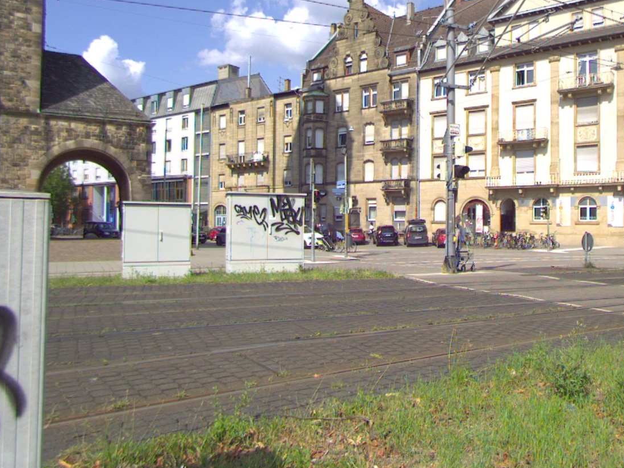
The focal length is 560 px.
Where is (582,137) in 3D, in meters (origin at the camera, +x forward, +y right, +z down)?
(40.87, 20.86, -7.14)

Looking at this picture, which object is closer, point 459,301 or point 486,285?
point 459,301

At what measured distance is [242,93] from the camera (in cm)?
7506

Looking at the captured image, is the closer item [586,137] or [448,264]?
[448,264]

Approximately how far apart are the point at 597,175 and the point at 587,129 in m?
3.57

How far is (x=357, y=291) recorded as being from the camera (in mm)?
11024

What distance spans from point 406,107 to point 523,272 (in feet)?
126

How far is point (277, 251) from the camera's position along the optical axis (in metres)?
15.1

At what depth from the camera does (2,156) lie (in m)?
29.3

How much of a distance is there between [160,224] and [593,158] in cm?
3685

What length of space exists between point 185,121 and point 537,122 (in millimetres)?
46819

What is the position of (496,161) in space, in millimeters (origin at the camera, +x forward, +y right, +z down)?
(45717, 15610, -5917)

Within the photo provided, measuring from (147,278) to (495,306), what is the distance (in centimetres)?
792

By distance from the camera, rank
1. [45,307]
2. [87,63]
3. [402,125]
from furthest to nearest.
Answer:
[402,125]
[87,63]
[45,307]

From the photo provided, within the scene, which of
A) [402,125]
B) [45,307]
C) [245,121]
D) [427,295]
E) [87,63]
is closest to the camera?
[45,307]

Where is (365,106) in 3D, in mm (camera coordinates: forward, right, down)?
(54851, 5322, -12203)

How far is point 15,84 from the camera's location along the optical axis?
96.4ft

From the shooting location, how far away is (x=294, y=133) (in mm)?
61324

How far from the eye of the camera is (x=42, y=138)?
29937 mm

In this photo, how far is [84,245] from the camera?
28601 mm

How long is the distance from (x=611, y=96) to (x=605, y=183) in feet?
20.5

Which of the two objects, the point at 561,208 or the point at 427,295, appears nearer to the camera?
the point at 427,295

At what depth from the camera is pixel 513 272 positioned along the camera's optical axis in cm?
1474
